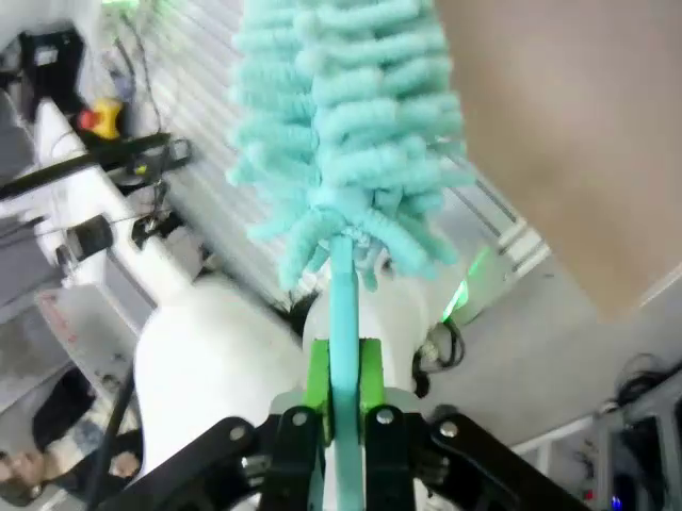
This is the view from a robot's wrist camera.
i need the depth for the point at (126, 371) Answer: 0.784 m
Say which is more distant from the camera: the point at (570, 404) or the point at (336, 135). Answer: The point at (570, 404)
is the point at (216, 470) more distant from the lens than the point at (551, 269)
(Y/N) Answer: N
